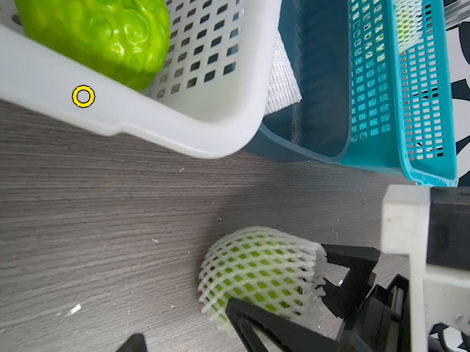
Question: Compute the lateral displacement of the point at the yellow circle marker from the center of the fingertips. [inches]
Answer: Left: 1.8 inches.

